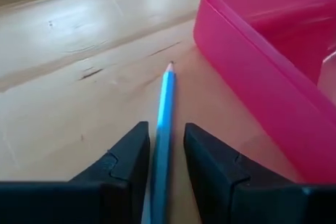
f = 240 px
How far should the end effector advance along its axis to be level with the blue pencil at (164, 108)? Measure in cm. Format: JSON
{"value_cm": 1.0}
Which vertical adjustment, up or down in the camera picture, aims the jaws straight at the blue pencil at (164, 108)? Format: JSON
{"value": "up"}
